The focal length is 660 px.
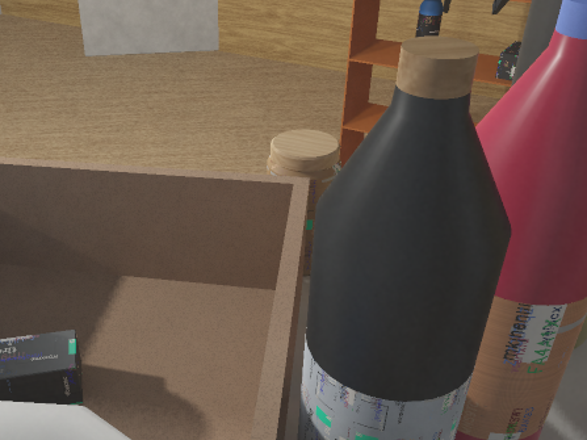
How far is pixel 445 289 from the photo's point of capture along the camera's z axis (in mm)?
289

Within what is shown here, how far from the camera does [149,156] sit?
2.498 meters

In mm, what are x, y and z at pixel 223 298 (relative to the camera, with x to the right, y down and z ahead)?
(-66, 75, 624)

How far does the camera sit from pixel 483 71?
6.685 ft

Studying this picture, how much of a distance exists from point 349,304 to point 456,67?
10.9 centimetres

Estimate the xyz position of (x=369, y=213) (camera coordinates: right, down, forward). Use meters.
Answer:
(0.032, -0.003, 0.288)

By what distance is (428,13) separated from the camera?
2098 mm

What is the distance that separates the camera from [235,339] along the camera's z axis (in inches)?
22.68

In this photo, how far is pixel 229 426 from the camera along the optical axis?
49.3cm

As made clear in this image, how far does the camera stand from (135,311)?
0.600 meters

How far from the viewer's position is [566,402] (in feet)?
1.782

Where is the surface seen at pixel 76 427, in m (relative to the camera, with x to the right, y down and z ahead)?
(-0.117, 0.112, 0.342)

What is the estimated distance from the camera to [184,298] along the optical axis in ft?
2.035
